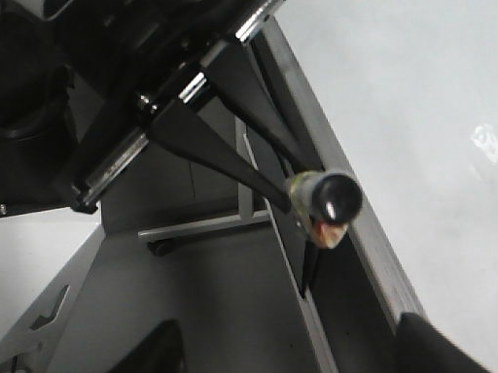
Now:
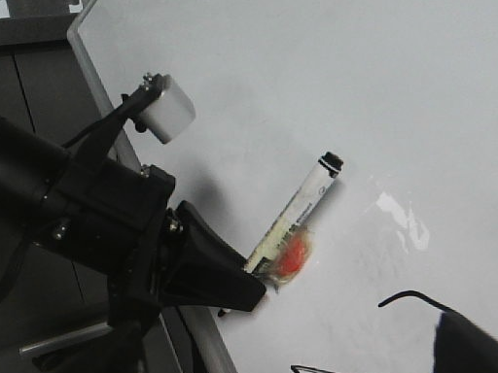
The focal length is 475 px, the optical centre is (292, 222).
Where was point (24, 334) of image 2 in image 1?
[142, 221]
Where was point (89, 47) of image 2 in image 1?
out of view
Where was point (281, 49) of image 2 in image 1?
out of view
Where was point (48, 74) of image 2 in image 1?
out of view
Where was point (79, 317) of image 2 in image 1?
[189, 211]
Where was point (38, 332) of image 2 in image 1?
[153, 221]
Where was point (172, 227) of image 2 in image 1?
moved
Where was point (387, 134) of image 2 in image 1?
out of view
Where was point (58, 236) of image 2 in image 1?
moved
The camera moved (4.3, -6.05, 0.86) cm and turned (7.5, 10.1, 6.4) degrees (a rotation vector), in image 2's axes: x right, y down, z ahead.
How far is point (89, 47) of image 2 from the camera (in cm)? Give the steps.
In image 1: out of view, so can't triangulate
Depth ≈ 62.8 cm
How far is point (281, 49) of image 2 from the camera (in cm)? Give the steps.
In image 1: out of view, so can't triangulate
Depth ≈ 39.7 cm
